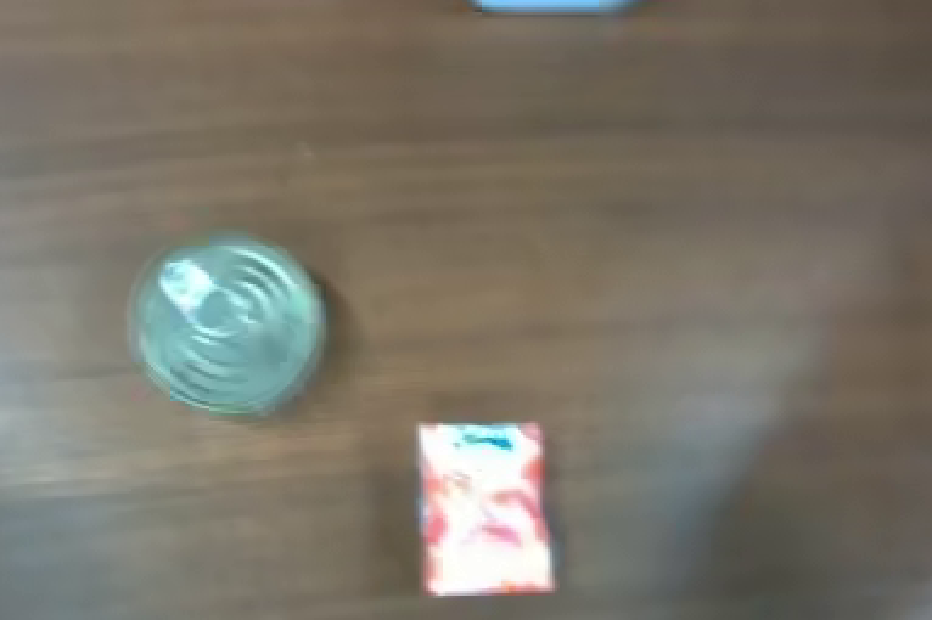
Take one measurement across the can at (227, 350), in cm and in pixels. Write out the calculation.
True span ≈ 7.6 cm
Opposite edges: (227, 234), (227, 414)
Span in pixels = 414 - 234 = 180 px
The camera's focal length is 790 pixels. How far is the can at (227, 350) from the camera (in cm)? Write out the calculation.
Depth = focal length * true span / span in pixels = 790 * 7.6 / 180 = 33.4 cm
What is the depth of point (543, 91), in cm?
39.7
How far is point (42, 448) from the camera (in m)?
0.34
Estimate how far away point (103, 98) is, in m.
0.36
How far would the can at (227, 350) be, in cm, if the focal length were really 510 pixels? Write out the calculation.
Depth = focal length * true span / span in pixels = 510 * 7.6 / 180 = 21.5 cm
